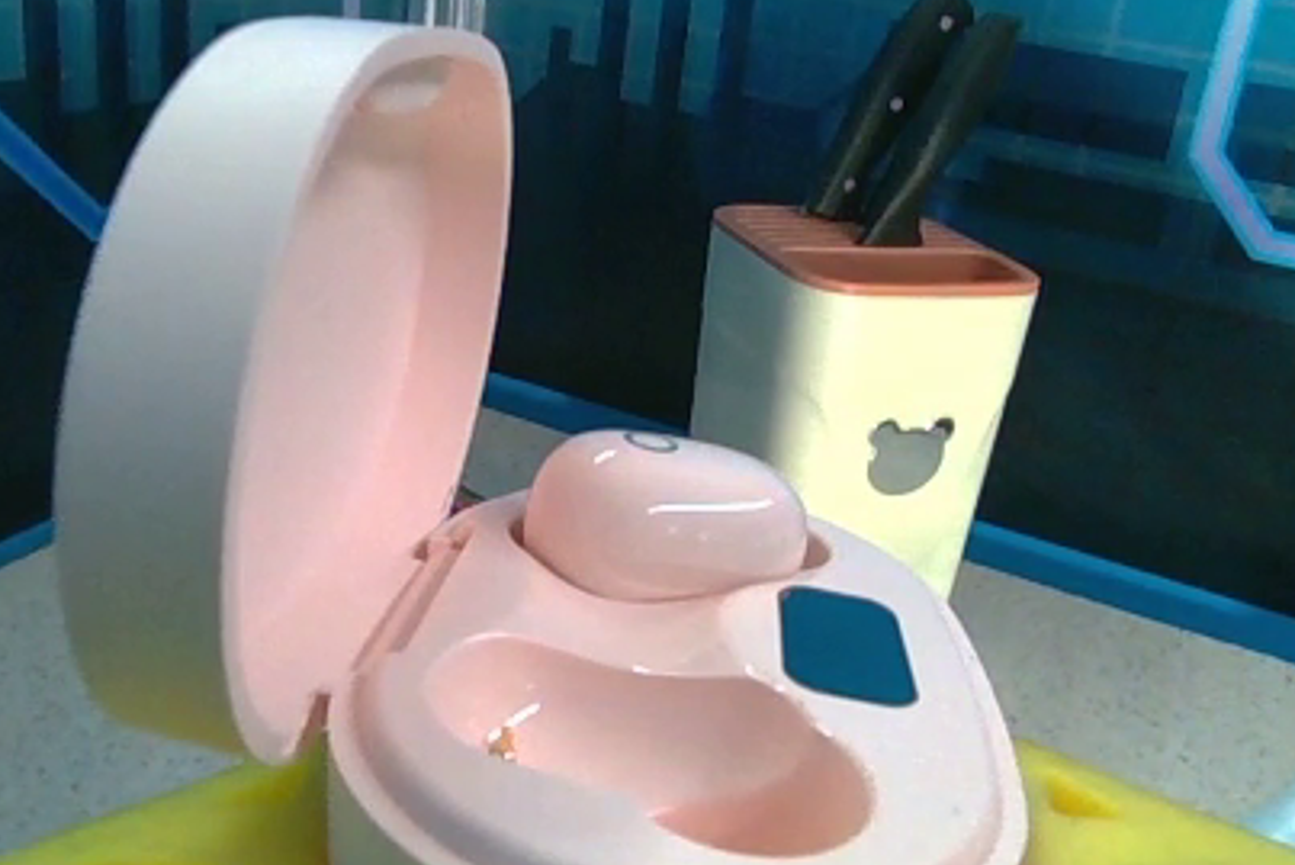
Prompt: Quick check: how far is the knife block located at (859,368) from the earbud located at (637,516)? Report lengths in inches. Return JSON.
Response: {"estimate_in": 19.0}

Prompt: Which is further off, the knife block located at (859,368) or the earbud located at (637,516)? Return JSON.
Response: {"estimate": "knife block"}

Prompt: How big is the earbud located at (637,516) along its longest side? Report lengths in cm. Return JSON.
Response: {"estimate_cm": 2.0}

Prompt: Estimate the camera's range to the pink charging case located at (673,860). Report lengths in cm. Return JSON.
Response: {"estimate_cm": 5.5}

